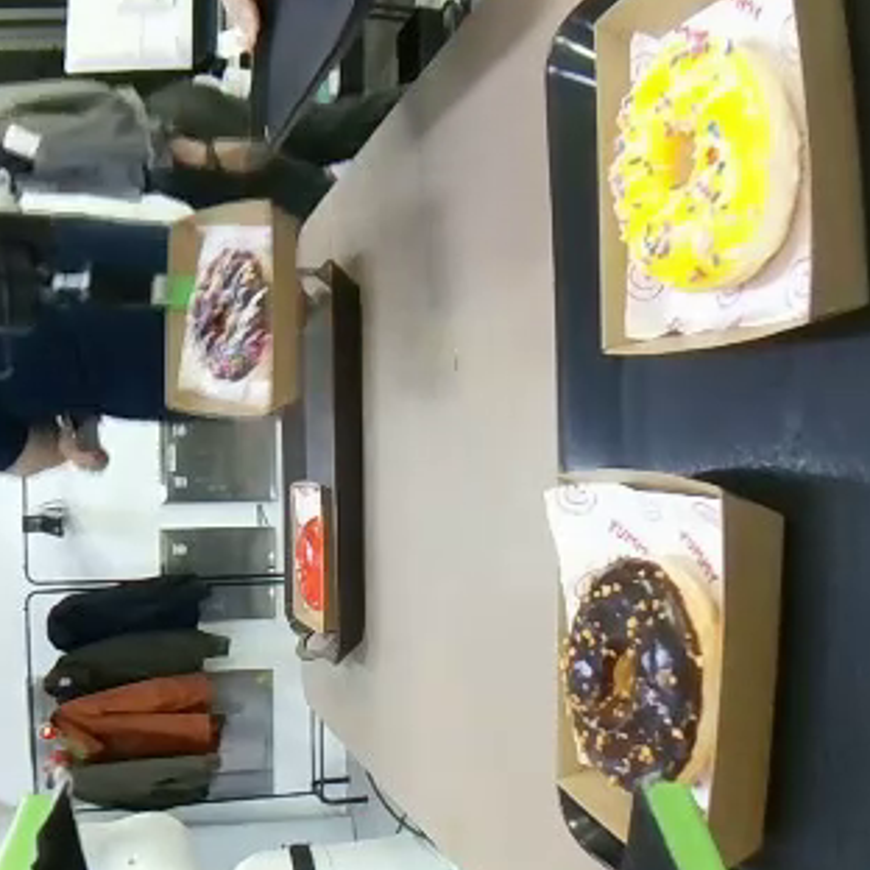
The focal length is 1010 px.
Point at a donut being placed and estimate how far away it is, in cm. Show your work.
Location: (227, 310)
Opposite edges: (228, 249), (228, 380)
Size in the image = 380 − 249 = 131 px
Physical size ≈ 9.5 cm
Distance = focal length × physical size / size in the image = 1010 × 9.5 / 131 = 73.2 cm
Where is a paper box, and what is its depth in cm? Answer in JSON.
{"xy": [257, 227], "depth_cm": 68.8}
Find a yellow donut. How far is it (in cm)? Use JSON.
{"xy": [704, 177], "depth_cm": 31.4}
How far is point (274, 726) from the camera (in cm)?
430.9
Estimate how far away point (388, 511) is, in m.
0.851
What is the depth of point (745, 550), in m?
0.318
